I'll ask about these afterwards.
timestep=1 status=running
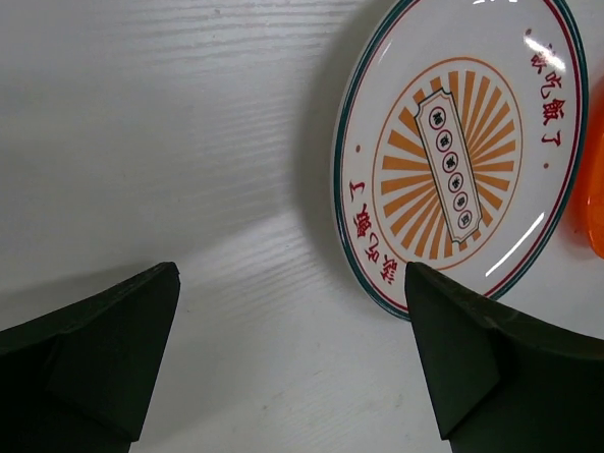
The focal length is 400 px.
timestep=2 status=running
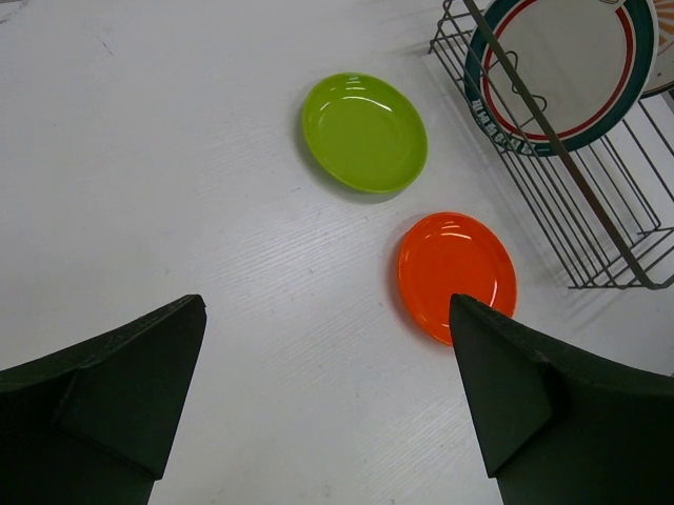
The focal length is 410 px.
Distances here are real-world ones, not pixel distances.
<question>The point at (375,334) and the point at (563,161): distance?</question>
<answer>266 millimeters</answer>
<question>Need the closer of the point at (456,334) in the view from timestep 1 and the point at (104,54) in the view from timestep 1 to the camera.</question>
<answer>the point at (456,334) in the view from timestep 1</answer>
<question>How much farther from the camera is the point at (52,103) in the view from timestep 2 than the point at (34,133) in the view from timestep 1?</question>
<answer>245 millimeters</answer>
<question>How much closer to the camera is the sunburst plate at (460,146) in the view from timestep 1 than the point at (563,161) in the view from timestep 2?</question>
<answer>216 millimeters</answer>
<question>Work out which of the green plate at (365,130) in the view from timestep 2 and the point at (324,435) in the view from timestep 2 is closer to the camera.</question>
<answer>the point at (324,435) in the view from timestep 2</answer>
